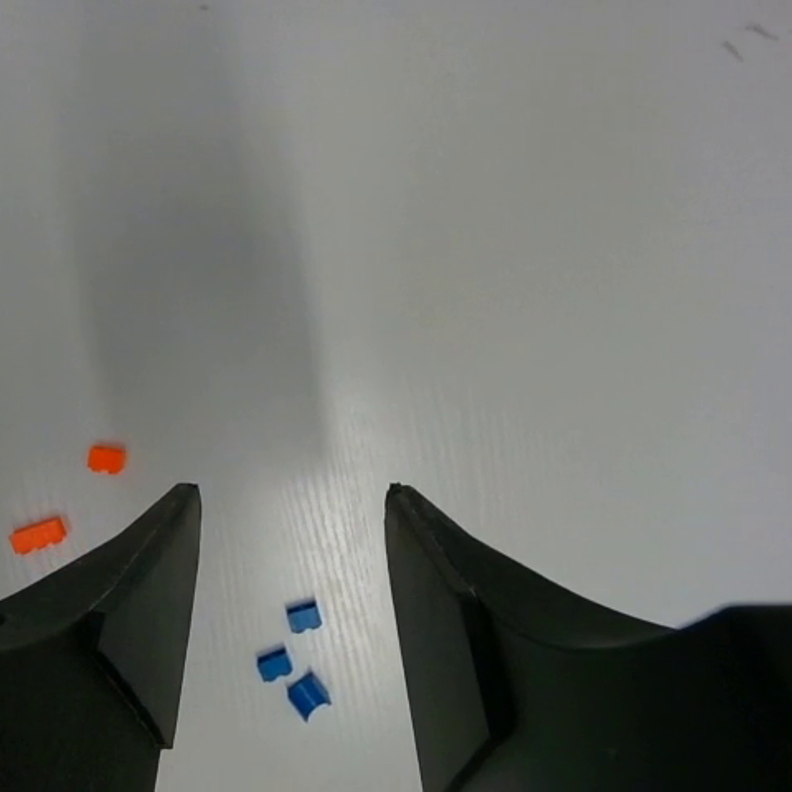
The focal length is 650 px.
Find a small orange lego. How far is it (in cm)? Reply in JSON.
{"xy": [48, 532], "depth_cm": 31.2}
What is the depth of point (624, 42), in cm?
31.8
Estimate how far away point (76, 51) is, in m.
0.30
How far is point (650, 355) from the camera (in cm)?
32.9
